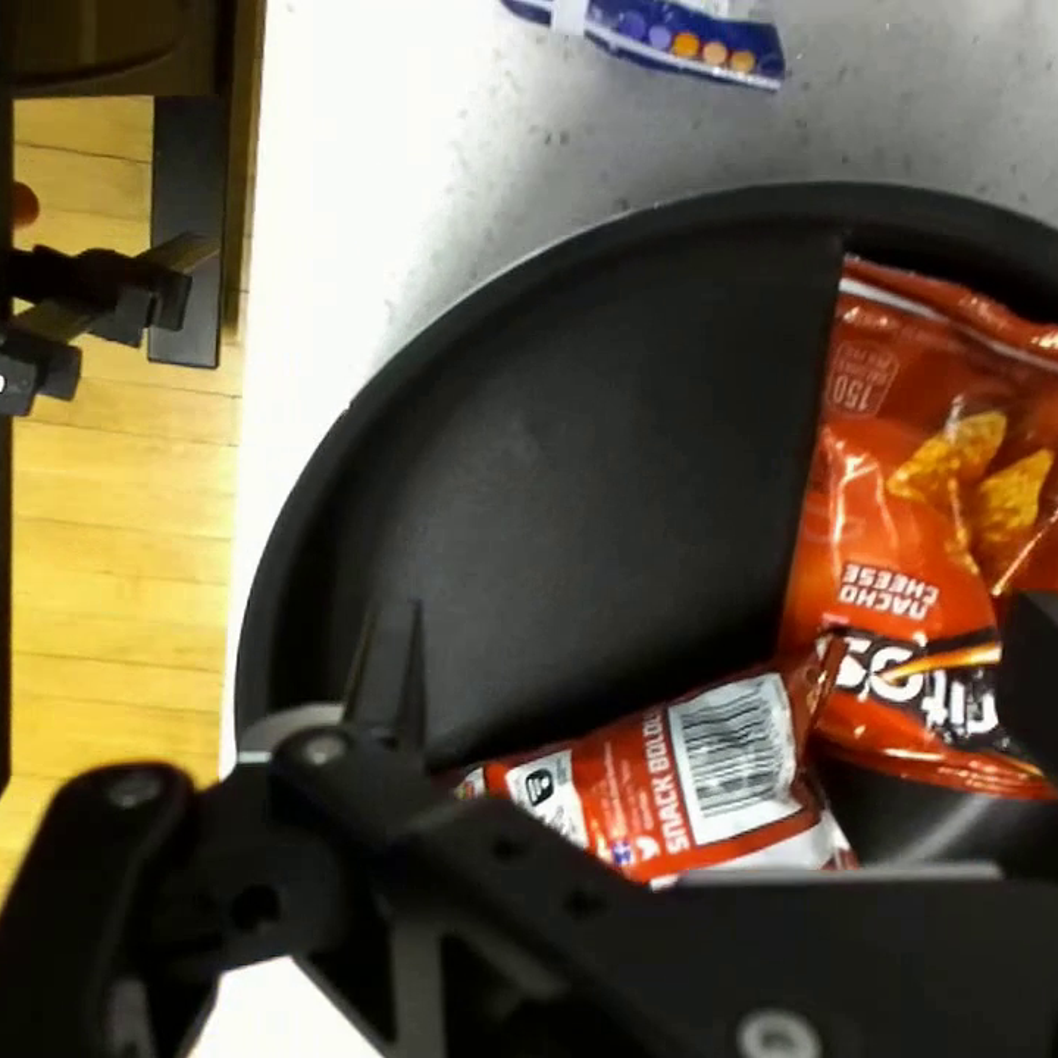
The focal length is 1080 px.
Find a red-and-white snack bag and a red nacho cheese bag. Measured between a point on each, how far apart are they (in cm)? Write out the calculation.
Red-and-white snack bag: at (681, 791), depth ~ 30.4 cm
Red nacho cheese bag: at (1013, 475), depth ~ 28.2 cm
Gap in the image plane ~ 12.1 cm
Depth gap = 30.4 - 28.2 = 2.2 cm
Distance = sqrt(gap in the image plane**2 + depth gap**2) = sqrt(12.1**2 + 2.2**2) = 12.3 cm
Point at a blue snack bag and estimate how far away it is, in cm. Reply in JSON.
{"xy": [667, 41], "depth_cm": 27.2}
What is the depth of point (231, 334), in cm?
119.7
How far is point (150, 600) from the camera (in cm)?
134.2
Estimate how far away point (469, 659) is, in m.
0.332
